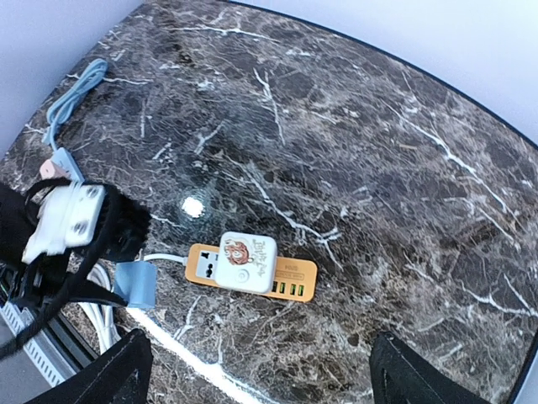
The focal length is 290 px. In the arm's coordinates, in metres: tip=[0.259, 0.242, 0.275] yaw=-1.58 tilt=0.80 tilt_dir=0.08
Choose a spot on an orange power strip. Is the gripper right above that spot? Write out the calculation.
Orange power strip: pixel (294, 284)
Spot straight below the gripper: (281, 317)
Gap right in the image ≈ 0.017 m
Gap up in the image ≈ 0.041 m
Image right, in the arm's axes = (cos(yaw), sin(yaw)) = (cos(-1.58), sin(-1.58)) = (-0.009, -1.000)
Image up, in the arm's axes = (-sin(yaw), cos(yaw)) = (1.000, -0.009)
Move = gap right * image right + gap up * image up = 0.017 * (-0.009, -1.000) + 0.041 * (1.000, -0.009) = (0.041, -0.017) m
Goal = tip + move = (0.259, 0.242) + (0.041, -0.017) = (0.300, 0.225) m
Length of the move = sqrt(0.041^2 + (-0.017)^2) = 0.044 m
Lined up (within 0.02 m)? 0.044 >= 0.02, so no
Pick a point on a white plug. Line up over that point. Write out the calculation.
White plug: pixel (247, 256)
Spot straight below the gripper: (281, 317)
Gap right in the image ≈ -0.031 m
Gap up in the image ≈ 0.065 m
Image right, in the arm's axes = (cos(yaw), sin(yaw)) = (cos(-1.58), sin(-1.58)) = (-0.009, -1.000)
Image up, in the arm's axes = (-sin(yaw), cos(yaw)) = (1.000, -0.009)
Move = gap right * image right + gap up * image up = -0.031 * (-0.009, -1.000) + 0.065 * (1.000, -0.009) = (0.065, 0.030) m
Goal = tip + move = (0.259, 0.242) + (0.065, 0.030) = (0.324, 0.272) m
Length of the move = sqrt(0.065^2 + 0.030^2) = 0.072 m
Lined up before the move (within 0.02 m)? 0.072 >= 0.02, so no
